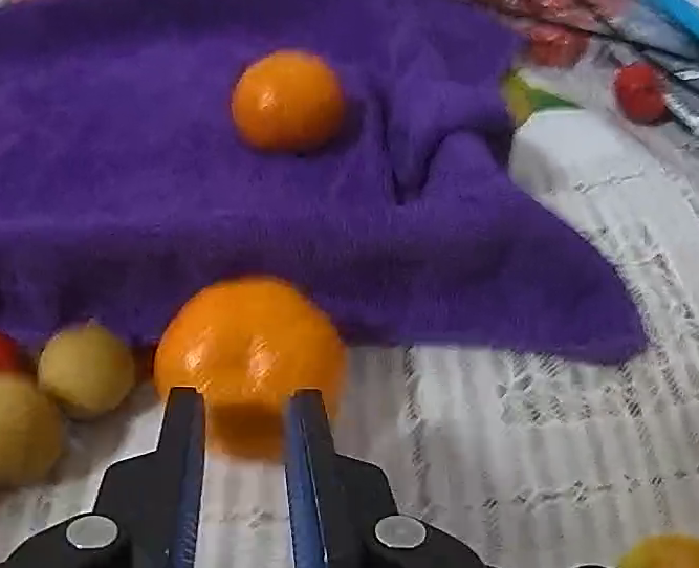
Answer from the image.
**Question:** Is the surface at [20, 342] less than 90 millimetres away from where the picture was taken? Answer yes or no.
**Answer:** No

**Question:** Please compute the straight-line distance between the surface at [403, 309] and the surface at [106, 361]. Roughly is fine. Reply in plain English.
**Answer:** approx 80 millimetres

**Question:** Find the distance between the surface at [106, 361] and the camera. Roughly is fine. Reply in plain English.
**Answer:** Its depth is about 155 millimetres.

